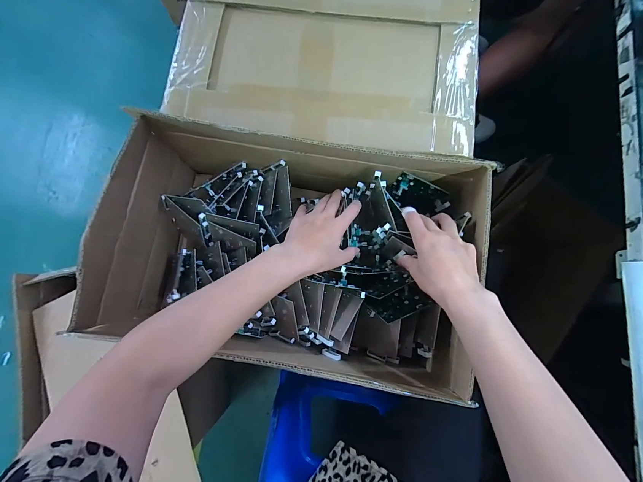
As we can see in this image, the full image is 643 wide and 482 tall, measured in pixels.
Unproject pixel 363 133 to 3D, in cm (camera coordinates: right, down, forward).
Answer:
(6.7, -17.3, 46.0)

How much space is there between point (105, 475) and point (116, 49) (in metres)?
1.930

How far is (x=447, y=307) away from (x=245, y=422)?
0.983 m

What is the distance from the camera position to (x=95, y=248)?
37.8cm

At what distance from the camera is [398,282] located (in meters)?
0.449

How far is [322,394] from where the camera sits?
765mm

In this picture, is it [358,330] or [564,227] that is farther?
[564,227]

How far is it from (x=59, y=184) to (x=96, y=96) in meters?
0.584

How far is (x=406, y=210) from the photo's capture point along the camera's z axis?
0.389m

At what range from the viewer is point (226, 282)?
31.0 cm

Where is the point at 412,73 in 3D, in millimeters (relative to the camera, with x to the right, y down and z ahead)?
(151, -279, 478)

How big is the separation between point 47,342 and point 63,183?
2.708ft

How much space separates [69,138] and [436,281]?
1.505 m

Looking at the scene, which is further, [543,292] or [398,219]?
[543,292]

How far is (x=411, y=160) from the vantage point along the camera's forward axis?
14.98 inches

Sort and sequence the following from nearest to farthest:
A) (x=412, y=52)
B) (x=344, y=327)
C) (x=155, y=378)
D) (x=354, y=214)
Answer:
1. (x=155, y=378)
2. (x=354, y=214)
3. (x=344, y=327)
4. (x=412, y=52)

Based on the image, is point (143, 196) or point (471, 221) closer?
point (471, 221)

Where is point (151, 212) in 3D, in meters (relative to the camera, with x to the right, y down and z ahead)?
(-0.286, -0.048, 0.485)

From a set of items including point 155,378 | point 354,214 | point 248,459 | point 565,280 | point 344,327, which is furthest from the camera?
point 248,459

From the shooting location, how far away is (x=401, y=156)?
1.230ft

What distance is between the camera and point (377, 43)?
1.587 ft

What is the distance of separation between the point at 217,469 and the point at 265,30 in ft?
4.051

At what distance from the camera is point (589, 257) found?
593 mm
